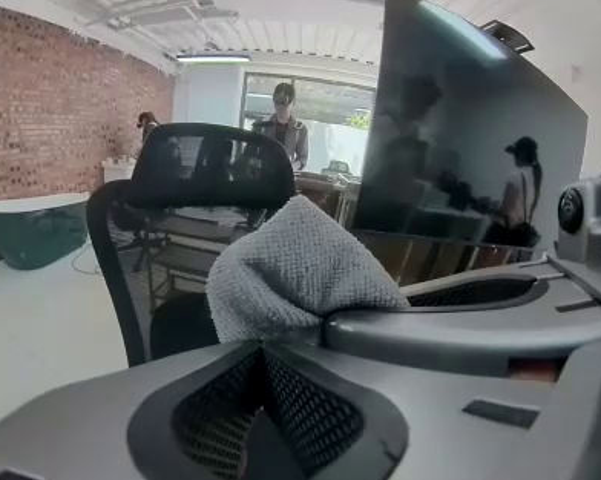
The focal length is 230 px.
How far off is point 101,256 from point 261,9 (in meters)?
2.419

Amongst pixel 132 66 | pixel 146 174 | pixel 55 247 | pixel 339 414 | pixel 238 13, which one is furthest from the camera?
pixel 132 66

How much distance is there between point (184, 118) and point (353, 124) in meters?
2.607

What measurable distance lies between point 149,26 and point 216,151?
9.271 feet

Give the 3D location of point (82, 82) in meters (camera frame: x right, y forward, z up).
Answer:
(-2.087, 1.340, 1.530)

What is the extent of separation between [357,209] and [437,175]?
21.0 centimetres

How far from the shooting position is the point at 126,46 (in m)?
1.641

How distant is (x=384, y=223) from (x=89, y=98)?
2838mm

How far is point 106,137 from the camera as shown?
1.855 meters

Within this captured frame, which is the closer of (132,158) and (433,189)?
(433,189)

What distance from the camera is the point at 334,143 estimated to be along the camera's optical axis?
3.331 m

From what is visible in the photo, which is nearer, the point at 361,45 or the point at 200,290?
the point at 200,290

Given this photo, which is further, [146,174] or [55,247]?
[55,247]

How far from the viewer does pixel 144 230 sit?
1.146ft

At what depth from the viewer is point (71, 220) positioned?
53.87 inches

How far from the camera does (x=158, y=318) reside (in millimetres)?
402

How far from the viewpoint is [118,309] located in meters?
0.359

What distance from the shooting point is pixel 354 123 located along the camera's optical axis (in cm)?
324.3

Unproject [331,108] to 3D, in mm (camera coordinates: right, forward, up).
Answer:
(512, 3143, 1950)

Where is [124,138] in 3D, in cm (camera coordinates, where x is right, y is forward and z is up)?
(-206.8, 211.4, 119.5)

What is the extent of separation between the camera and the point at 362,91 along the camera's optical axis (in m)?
3.008

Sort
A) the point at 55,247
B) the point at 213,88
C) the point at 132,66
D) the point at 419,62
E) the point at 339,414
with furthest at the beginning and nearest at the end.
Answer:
1. the point at 213,88
2. the point at 132,66
3. the point at 55,247
4. the point at 419,62
5. the point at 339,414

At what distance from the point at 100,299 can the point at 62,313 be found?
24.9cm
